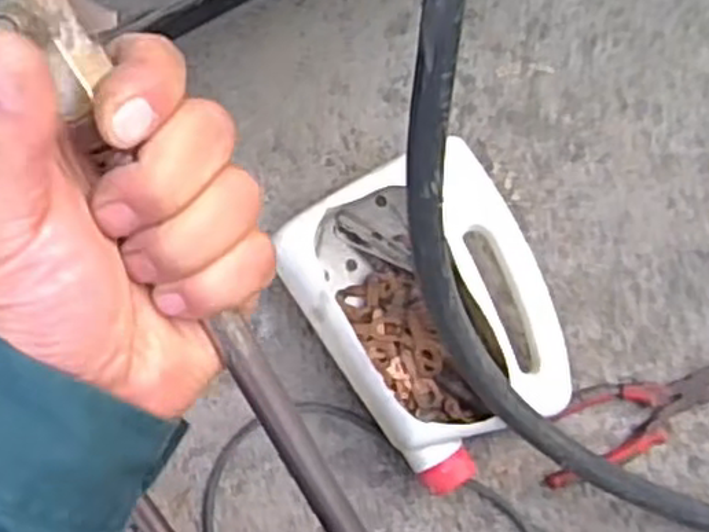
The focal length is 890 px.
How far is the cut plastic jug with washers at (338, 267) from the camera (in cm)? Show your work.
Endpoints: (300, 212), (473, 477)
Real size: about 24.2 cm
Apparent size = sqrt((473 - 300)^2 + (477 - 212)^2) = 316 px
Depth = focal length * real size / apparent size = 890 * 24.2 / 316 = 68.2 cm
